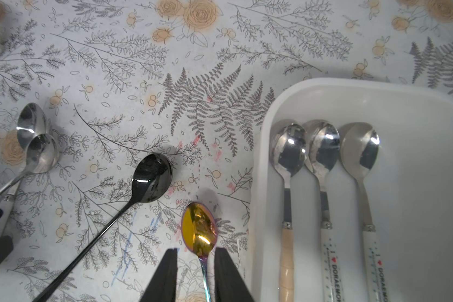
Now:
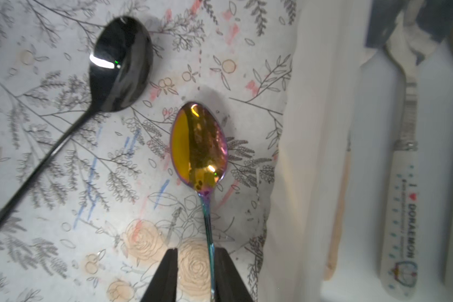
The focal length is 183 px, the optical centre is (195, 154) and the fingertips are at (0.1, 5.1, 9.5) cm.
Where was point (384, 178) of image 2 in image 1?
[317, 246]
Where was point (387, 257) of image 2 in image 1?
out of view
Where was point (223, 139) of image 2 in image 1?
[214, 221]
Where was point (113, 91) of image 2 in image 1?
[147, 194]
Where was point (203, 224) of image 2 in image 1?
[203, 281]
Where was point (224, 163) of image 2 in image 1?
[215, 237]
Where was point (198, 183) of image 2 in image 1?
[198, 251]
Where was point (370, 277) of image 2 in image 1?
out of view
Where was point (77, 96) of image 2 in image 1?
[122, 191]
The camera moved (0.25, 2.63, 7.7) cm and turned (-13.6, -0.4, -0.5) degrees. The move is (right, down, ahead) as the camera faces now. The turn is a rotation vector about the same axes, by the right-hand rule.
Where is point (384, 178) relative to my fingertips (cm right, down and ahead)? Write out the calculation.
In image 1: (317, 246)
Lens distortion: small
Without the rotation = (317, 246) rotated by (13.6, 0.4, 0.5) degrees = (308, 198)
Parallax in x = 308 - 384 = -76 px
Pixels from centre = 308 - 195 = 113 px
Depth = (focal length · move right - pixels from centre · move ahead) / parallax = (183 · 0.25 - 113 · 7.7) / (-76) = (45.75 - 870.1) / (-76) = -824.35 / (-76) = 10.8 cm
Right of the camera = (x - centre x) · depth / focal length = (384 - 195) · 10.8 / 183 = 11.2 cm
Down from the camera = (y - centre y) · depth / focal length = (178 - 154) · 10.8 / 183 = 1.4 cm
From the fingertips = (right, down, depth) - fingertips = (11.2, 1.4, 10.8) - (0.1, 5.1, 9.5) = (11.1, -3.7, 1.3) cm
Between the fingers? no
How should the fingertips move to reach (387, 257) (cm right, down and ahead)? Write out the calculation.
In image 1: out of view, so can't triangulate
Estimated depth ≈ 11.1 cm
Right of the camera ≈ 11.7 cm
Down from the camera ≈ 5.9 cm
From the fingertips = (right, down, depth) - fingertips = (11.7, 5.9, 11.1) - (0.1, 5.1, 9.5) = (11.6, 0.8, 1.6) cm
Between the fingers? no
